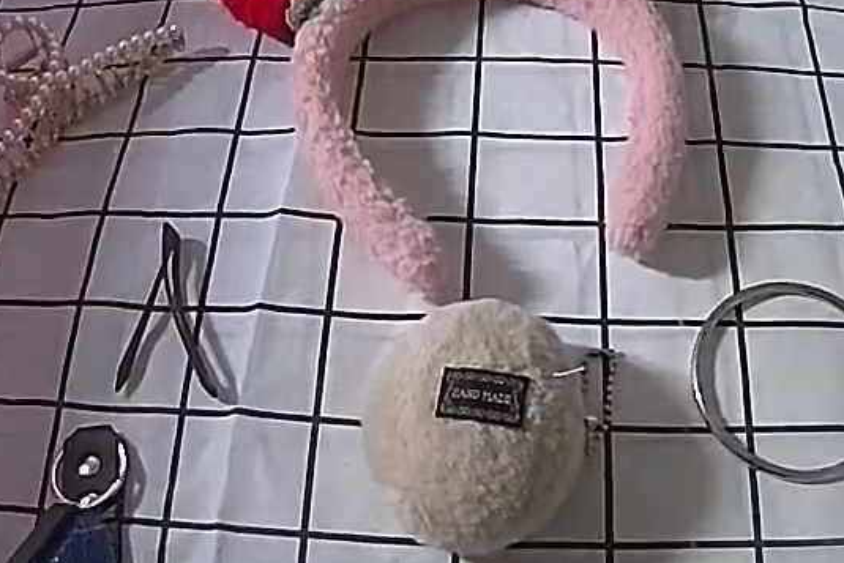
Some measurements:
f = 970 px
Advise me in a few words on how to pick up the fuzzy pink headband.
Grip one padded arm gently.
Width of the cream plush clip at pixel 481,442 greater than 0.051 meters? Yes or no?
yes
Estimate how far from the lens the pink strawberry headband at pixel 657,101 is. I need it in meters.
0.352 meters
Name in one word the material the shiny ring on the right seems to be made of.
Metal
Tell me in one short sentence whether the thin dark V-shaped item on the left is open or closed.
It is spread open.
